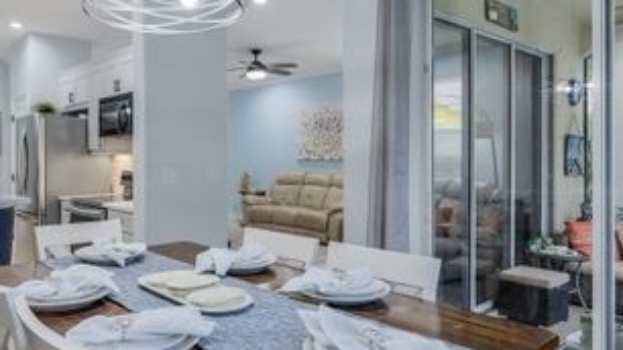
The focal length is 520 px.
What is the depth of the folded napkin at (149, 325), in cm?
125.7
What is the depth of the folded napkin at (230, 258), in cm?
202.5
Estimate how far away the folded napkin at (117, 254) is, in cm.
215.2
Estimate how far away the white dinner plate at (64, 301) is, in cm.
156.7
